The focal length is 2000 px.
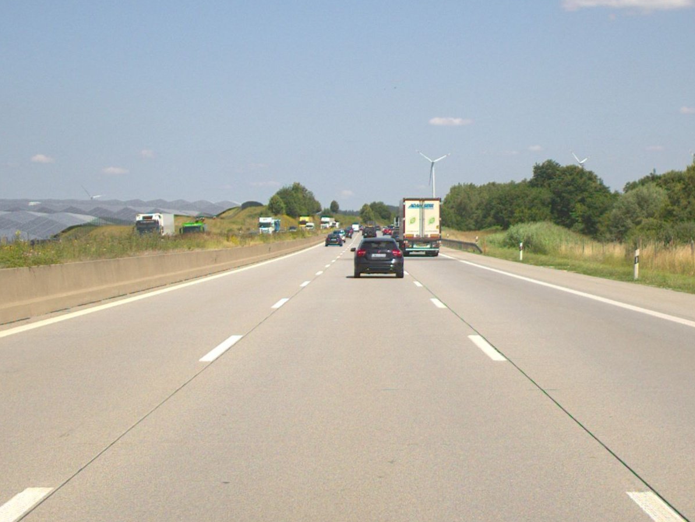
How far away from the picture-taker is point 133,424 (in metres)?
16.0

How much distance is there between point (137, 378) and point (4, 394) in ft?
7.55

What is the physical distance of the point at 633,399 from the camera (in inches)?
728

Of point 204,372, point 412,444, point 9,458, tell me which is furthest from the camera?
point 204,372

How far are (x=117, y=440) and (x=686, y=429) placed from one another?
4435mm

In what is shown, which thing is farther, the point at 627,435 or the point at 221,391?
the point at 221,391

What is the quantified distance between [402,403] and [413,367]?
4837mm

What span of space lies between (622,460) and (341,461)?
191 centimetres

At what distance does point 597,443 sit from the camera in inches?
574

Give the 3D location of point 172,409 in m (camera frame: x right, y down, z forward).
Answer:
(-1.51, 1.27, 17.28)

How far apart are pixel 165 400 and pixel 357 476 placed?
5892mm

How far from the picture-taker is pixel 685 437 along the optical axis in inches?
595

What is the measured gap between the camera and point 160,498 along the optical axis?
11558 mm

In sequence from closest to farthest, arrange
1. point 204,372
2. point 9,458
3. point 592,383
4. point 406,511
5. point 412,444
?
1. point 406,511
2. point 9,458
3. point 412,444
4. point 592,383
5. point 204,372

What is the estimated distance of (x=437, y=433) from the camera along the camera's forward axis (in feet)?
50.2

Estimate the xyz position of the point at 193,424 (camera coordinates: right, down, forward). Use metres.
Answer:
(-1.23, 1.30, 16.04)

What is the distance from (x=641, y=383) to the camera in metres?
20.2

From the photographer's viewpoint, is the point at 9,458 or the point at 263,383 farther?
the point at 263,383

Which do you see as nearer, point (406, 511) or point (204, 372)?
point (406, 511)

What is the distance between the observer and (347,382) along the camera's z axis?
20.2 meters

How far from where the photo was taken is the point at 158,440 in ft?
48.6

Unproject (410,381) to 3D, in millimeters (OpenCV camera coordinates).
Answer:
(661, 1242, 20780)

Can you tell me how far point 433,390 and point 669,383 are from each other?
2.58 m
